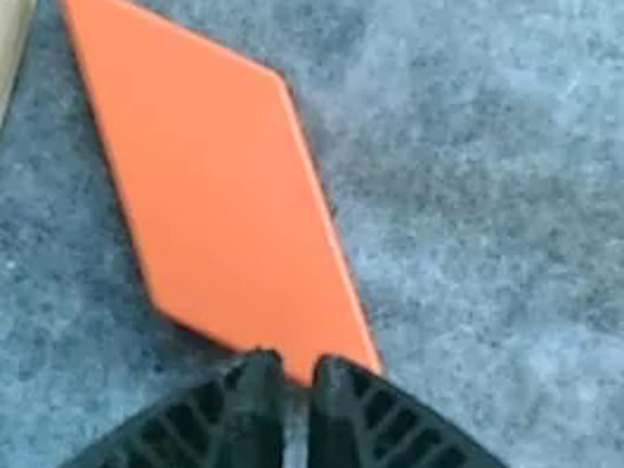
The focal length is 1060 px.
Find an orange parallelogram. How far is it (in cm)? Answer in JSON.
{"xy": [223, 204], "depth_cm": 13.8}
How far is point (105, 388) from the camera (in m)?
0.141
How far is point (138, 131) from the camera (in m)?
0.138
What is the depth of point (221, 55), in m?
0.141
